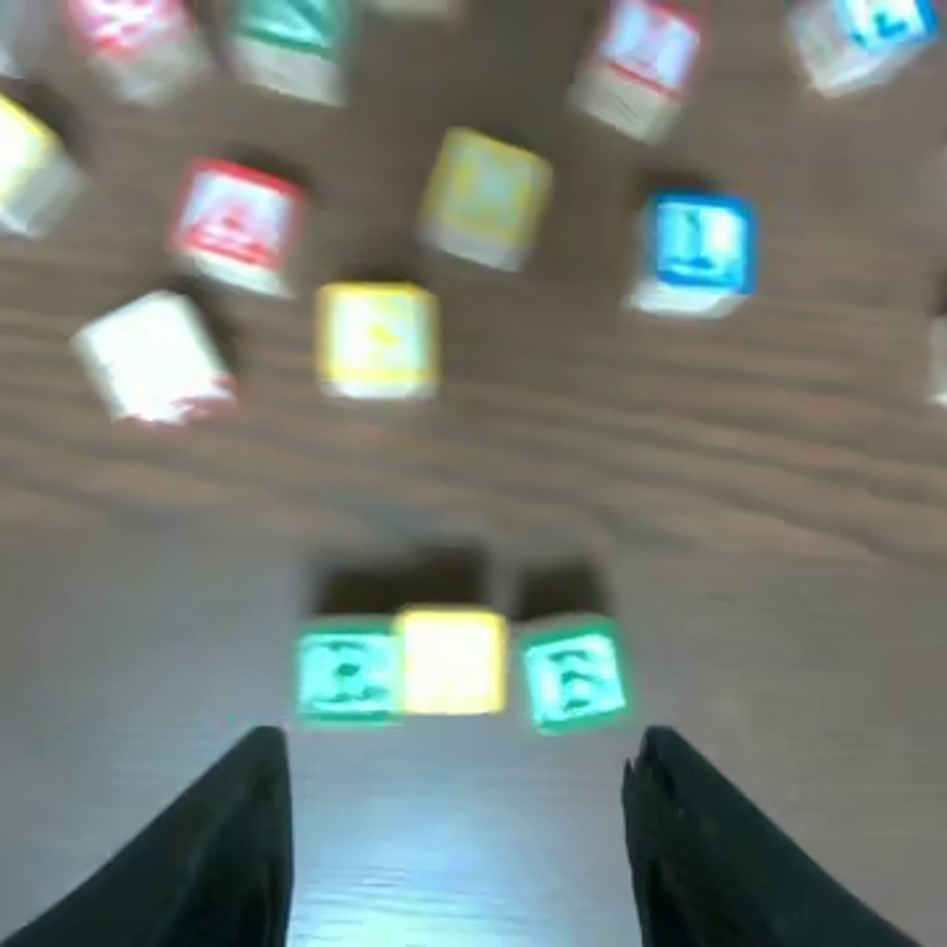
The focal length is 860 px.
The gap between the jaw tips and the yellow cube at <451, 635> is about one hundred sixty-three millimetres.
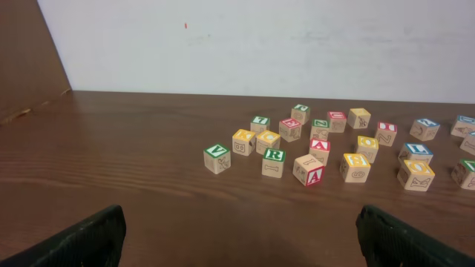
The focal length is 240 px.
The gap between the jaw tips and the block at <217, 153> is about two hundred sixty-seven millimetres.
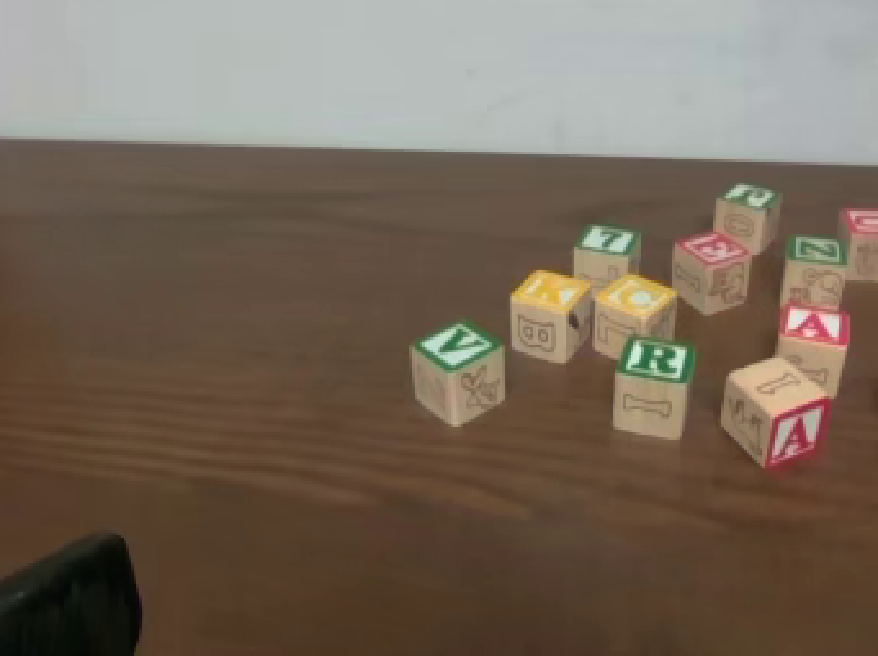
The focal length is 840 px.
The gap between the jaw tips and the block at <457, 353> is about two hundred sixty-eight millimetres.
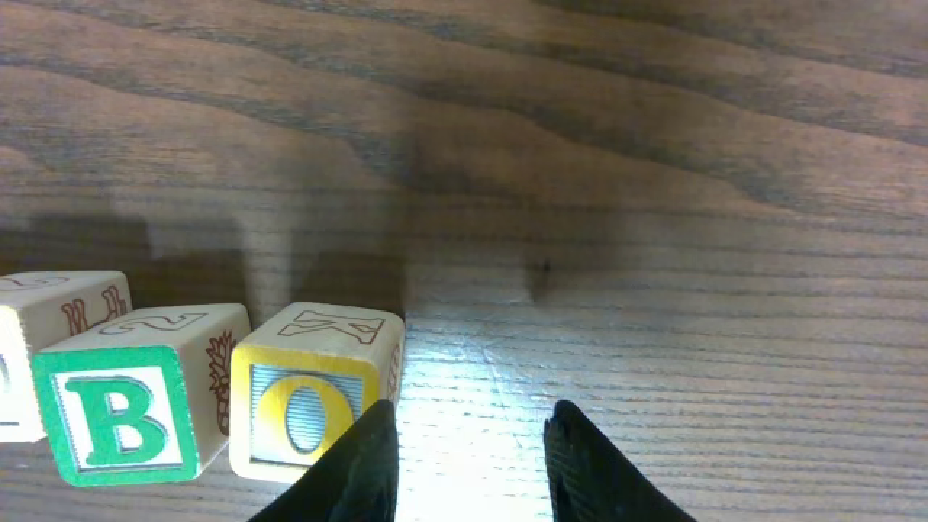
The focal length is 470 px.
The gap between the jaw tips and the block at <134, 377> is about sixty-seven millimetres.
